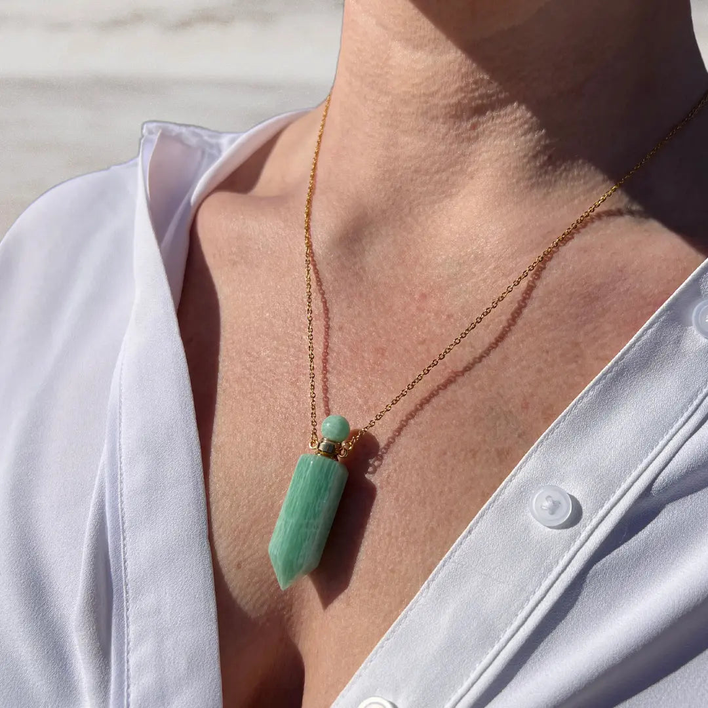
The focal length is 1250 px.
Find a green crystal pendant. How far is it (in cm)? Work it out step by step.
Pixel: (310, 506)
Edge pixels: (282, 589), (339, 415)
Apparent size = √((339 - 282)² + (589 - 415)²) = 183 px
True size ≈ 5.0 cm
Depth = focal length × true size / apparent size = 1250 × 5.0 / 183 = 34.2 cm
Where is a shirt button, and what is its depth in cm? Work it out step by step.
Pixel: (550, 505)
Edge pixels: (531, 499), (570, 512)
Apparent size = √((570 - 531)² + (512 - 499)²) = 41 px
True size ≈ 1.1 cm
Depth = focal length × true size / apparent size = 1250 × 1.1 / 41 = 33.5 cm
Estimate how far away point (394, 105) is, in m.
0.389
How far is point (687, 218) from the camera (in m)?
0.381
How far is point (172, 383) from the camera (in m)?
0.365
